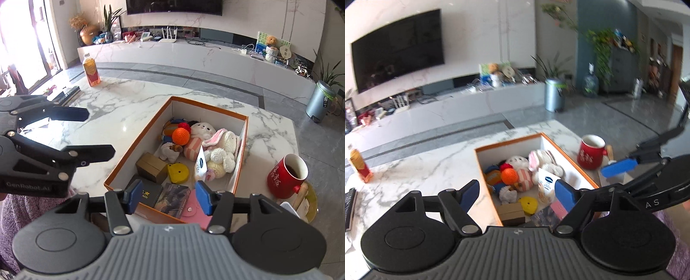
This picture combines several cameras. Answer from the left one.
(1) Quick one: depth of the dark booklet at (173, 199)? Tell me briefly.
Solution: The dark booklet at (173, 199) lies at roughly 32.4 cm from the camera.
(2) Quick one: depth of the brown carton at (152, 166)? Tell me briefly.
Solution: The brown carton at (152, 166) lies at roughly 34.8 cm from the camera.
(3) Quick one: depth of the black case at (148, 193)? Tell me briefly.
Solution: The black case at (148, 193) lies at roughly 33.4 cm from the camera.
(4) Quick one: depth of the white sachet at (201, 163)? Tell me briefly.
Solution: The white sachet at (201, 163) lies at roughly 31.0 cm from the camera.
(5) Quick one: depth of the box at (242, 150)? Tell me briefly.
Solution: The box at (242, 150) lies at roughly 31.4 cm from the camera.
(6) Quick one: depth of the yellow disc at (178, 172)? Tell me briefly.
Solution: The yellow disc at (178, 172) lies at roughly 38.1 cm from the camera.
